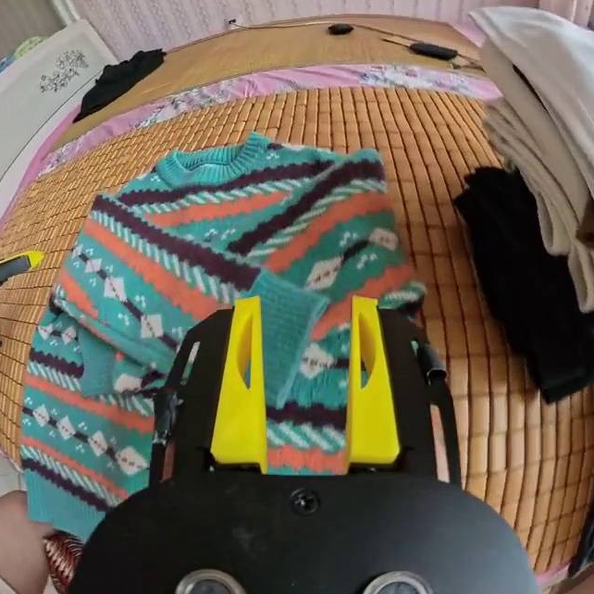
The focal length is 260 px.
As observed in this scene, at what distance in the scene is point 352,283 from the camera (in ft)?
0.74

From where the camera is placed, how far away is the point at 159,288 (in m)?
0.28

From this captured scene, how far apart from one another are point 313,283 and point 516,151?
23.9 centimetres

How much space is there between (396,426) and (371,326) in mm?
40

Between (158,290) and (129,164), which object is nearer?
(158,290)

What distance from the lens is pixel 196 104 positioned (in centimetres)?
50.8

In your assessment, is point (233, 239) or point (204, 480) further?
point (233, 239)

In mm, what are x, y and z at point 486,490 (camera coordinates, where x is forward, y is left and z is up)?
(163, -177, -184)

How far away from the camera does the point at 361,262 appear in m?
0.23

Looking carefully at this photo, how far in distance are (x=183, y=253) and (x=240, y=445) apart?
0.861 ft

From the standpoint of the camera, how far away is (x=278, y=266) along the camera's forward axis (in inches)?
10.10

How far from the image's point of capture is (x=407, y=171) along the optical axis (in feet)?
1.03

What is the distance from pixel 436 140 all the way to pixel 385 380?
0.42 meters

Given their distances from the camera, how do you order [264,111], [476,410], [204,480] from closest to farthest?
[204,480] → [476,410] → [264,111]

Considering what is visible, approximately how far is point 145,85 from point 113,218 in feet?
2.80

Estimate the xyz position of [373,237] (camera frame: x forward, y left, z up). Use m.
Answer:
(0.234, -0.071, 0.056)

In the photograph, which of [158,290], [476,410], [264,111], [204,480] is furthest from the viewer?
[264,111]

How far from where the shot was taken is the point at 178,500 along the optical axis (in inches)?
1.69

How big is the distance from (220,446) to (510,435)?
10.72 inches

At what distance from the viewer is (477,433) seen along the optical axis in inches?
7.40

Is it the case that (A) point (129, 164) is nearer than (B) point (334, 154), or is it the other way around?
(B) point (334, 154)

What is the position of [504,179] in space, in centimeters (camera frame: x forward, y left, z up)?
(19.8, -21.1, 12.1)

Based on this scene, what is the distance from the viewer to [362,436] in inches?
2.44
